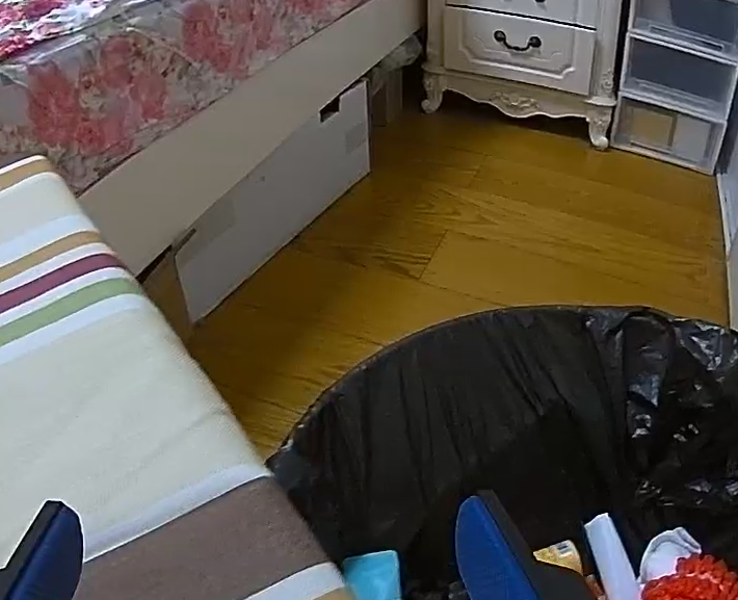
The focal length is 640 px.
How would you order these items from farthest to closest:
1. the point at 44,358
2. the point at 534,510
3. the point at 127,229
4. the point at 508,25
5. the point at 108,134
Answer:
the point at 508,25 → the point at 127,229 → the point at 108,134 → the point at 534,510 → the point at 44,358

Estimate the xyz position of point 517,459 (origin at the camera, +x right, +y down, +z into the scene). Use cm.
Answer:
(7.5, 7.7, 30.3)

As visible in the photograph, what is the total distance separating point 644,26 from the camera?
1.439 metres

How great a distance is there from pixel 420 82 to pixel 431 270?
0.771 meters

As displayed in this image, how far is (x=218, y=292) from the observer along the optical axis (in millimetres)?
1143

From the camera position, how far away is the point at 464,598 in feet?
0.932

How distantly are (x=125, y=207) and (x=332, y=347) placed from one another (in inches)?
17.49

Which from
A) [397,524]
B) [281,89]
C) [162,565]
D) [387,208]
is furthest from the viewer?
[387,208]

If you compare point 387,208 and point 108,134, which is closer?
point 108,134

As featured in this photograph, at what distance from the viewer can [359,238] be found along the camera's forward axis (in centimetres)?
131.7

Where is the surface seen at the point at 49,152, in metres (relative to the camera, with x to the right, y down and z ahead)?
(-0.347, -0.171, 0.631)

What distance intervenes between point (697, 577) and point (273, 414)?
80.3cm

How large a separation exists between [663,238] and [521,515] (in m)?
1.229

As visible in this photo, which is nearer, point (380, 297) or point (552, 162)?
point (380, 297)

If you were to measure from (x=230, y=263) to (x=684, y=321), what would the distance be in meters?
0.949

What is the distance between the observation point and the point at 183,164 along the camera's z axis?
34.72 inches

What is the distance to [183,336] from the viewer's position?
107.4 centimetres

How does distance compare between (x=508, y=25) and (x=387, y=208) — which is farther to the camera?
(x=508, y=25)

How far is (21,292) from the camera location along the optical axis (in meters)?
0.217

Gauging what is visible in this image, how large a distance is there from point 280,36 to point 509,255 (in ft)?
2.029

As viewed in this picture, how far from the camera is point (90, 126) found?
2.249 ft

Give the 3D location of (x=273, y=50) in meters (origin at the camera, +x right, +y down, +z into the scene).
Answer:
(-0.148, -0.423, 1.012)

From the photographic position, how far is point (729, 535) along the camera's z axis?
0.279m
